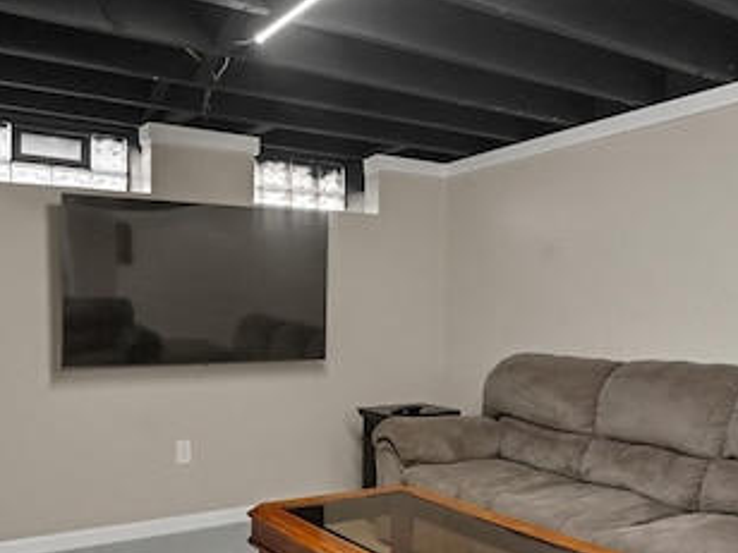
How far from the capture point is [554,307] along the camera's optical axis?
421cm

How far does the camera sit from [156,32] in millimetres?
2745

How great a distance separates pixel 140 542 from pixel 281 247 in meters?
1.79

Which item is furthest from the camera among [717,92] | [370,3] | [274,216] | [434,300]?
[434,300]

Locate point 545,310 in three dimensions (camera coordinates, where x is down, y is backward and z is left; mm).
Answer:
(200, -4263, -997)

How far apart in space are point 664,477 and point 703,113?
1.67 meters

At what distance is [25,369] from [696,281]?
3265mm

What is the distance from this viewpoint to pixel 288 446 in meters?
4.32

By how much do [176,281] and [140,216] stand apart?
0.39 meters

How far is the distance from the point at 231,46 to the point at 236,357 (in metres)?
1.85

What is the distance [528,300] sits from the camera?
14.3ft

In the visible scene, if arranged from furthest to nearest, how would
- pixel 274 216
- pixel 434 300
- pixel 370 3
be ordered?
pixel 434 300
pixel 274 216
pixel 370 3

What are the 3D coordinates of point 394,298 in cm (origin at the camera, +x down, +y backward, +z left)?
(15, -480, -15)

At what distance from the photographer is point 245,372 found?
4206mm

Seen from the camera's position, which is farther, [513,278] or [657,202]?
[513,278]

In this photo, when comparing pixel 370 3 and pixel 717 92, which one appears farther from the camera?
pixel 717 92

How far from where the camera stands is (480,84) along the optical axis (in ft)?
11.5

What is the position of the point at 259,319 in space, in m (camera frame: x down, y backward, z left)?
(0.25, -4.17, 0.63)

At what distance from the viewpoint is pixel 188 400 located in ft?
13.1

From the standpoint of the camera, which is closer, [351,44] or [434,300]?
[351,44]

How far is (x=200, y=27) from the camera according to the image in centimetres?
285

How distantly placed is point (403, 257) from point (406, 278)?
0.14 metres

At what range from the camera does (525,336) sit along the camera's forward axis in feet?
14.3
